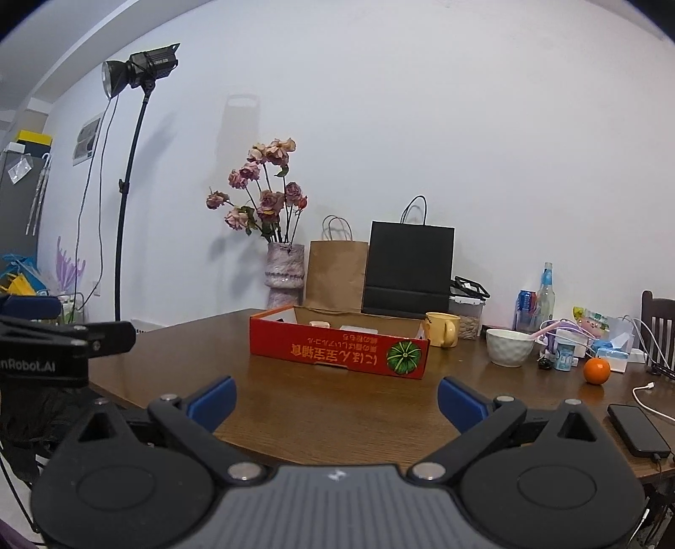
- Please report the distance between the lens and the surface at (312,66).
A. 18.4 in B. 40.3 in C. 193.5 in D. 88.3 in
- B.
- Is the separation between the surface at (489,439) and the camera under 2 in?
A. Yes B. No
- B.
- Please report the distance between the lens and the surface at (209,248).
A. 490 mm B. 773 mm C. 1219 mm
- C.
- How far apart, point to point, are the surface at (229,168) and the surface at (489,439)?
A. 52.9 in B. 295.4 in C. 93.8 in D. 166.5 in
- A.
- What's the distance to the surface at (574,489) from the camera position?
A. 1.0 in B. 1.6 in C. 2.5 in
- B.
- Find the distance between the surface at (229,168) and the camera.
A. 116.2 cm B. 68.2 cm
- A.
